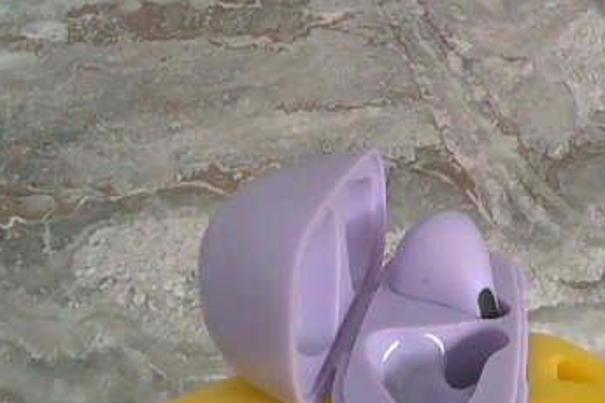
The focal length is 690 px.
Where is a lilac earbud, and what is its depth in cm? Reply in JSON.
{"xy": [442, 258], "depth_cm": 8.6}
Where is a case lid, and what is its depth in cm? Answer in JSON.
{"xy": [293, 247], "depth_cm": 6.8}
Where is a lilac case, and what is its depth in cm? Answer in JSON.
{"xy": [306, 314], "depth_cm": 7.3}
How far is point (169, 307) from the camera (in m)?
0.237
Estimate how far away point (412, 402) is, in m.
0.078
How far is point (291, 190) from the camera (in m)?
0.076
